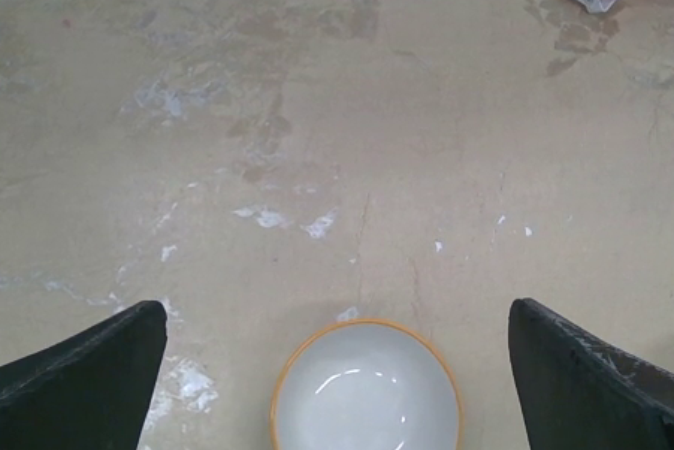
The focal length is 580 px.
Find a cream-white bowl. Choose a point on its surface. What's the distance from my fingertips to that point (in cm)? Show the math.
Where the fingertips would meet: pixel (335, 313), depth: about 14.8 cm
Cream-white bowl: pixel (365, 405), depth: about 37.2 cm
Forward = object depth - fingertip depth = 37.2 - 14.8 = 22.4 cm
Right of the fingertips: about 0.7 cm
Down from the fingertips: about 9.7 cm
Straight-line distance = sqrt(forward^2 + right^2 + down^2) = sqrt(22.4^2 + 0.7^2 + 9.7^2) = 24.4 cm
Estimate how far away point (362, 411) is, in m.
0.371
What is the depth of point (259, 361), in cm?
38.6
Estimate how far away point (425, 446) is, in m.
0.351
